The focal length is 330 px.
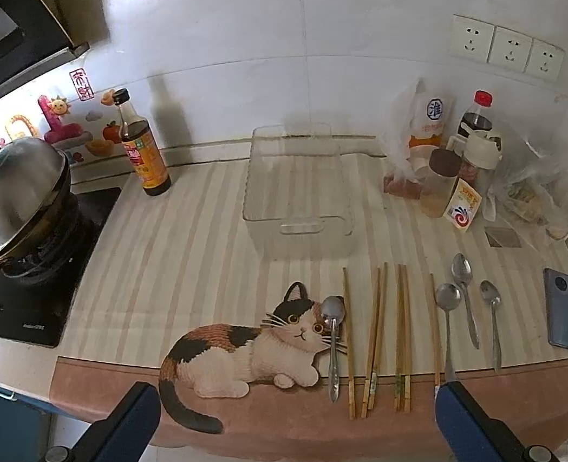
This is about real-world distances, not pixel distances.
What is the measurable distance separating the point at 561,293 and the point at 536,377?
180 mm

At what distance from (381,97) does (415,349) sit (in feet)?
1.533

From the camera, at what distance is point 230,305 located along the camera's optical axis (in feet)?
1.614

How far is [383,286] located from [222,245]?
0.277 metres

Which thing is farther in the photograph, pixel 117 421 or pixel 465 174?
pixel 465 174

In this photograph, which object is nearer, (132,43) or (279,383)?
(279,383)

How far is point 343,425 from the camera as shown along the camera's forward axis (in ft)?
1.187

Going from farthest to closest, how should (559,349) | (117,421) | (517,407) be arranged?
(559,349) > (517,407) > (117,421)

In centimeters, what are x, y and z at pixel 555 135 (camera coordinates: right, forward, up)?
(62.7, 57.0, 26.0)

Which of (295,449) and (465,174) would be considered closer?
(295,449)

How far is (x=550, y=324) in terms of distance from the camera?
408mm

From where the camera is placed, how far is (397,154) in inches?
22.92

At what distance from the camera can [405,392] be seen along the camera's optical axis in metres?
0.379

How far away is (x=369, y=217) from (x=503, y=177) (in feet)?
0.976

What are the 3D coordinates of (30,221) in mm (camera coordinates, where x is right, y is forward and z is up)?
(-447, 466, 38)

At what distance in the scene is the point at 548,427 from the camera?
35.0cm

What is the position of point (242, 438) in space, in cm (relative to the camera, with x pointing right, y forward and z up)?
(-5.7, 37.3, -26.9)

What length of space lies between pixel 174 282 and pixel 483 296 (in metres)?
0.508

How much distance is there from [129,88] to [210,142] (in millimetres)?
222

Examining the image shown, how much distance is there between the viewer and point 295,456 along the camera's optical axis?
15.85 inches

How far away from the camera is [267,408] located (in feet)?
1.266

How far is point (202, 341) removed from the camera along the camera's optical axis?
45.7 centimetres

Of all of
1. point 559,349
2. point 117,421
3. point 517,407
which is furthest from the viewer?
point 559,349
